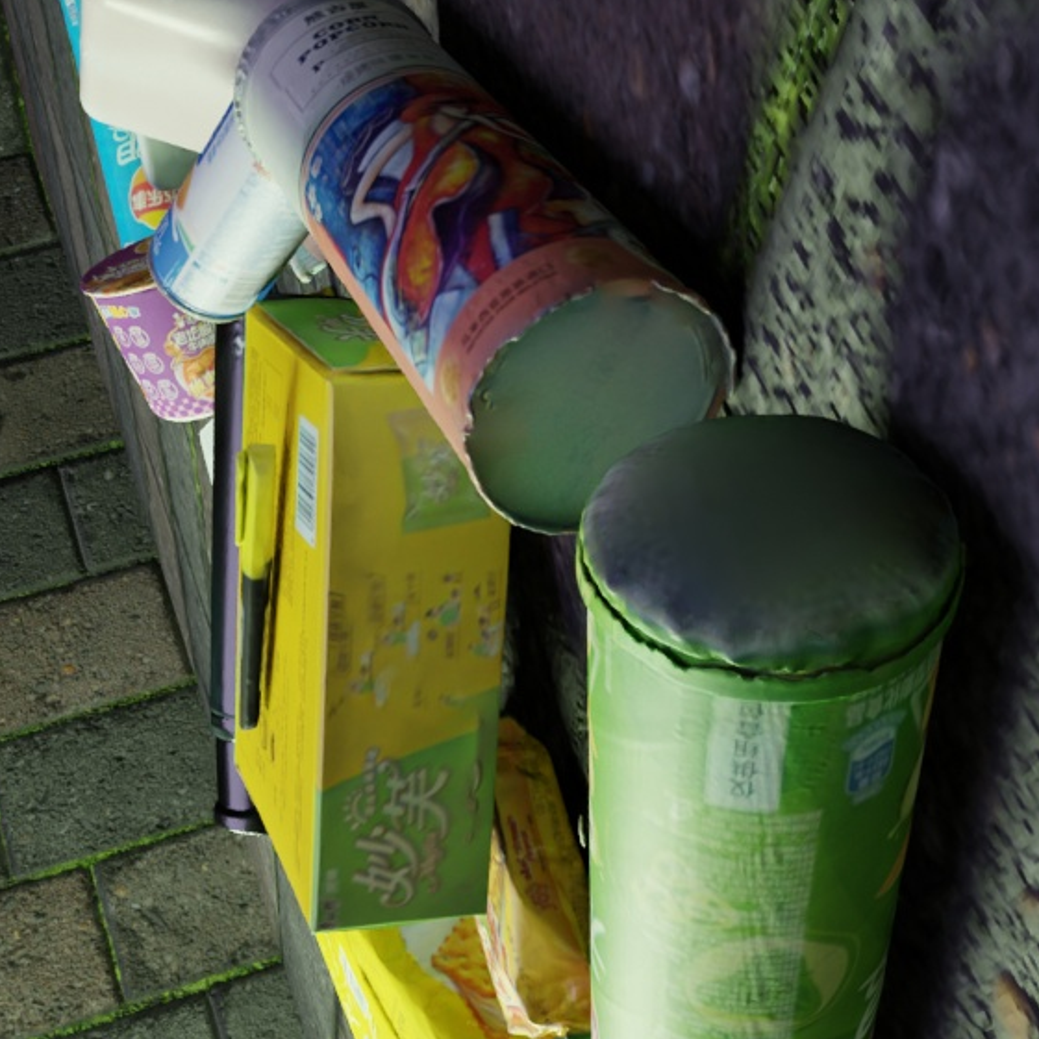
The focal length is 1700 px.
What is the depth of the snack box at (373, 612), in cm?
65.8
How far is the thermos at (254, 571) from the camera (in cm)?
78.2
